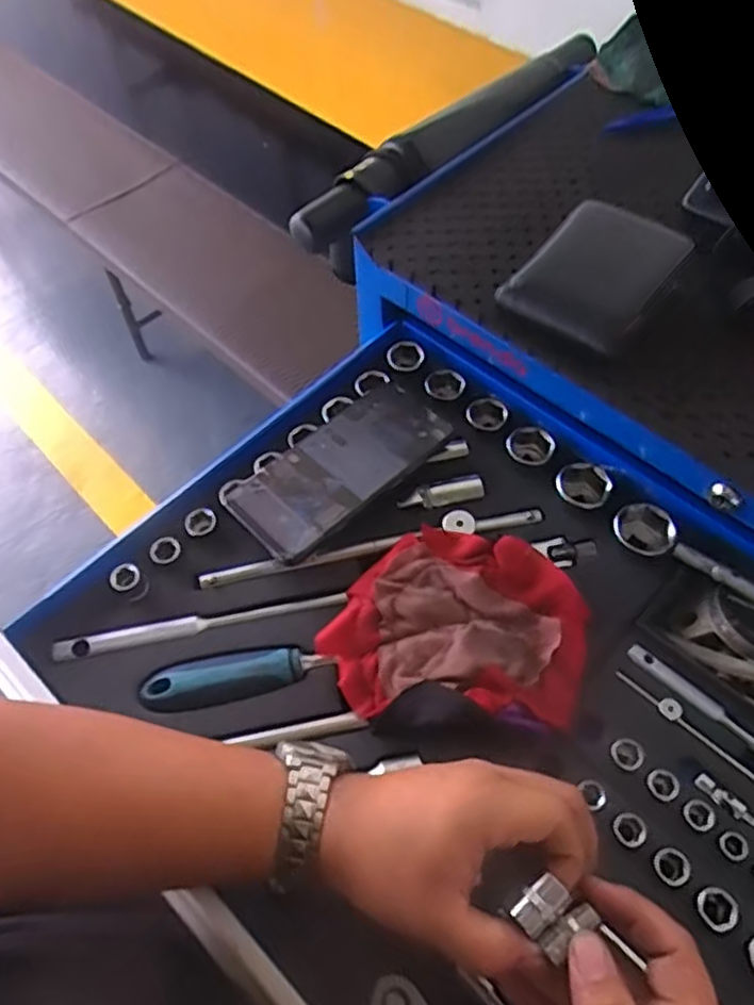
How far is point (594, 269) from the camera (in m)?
0.480
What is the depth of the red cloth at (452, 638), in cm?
45.8
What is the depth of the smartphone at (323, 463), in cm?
52.2
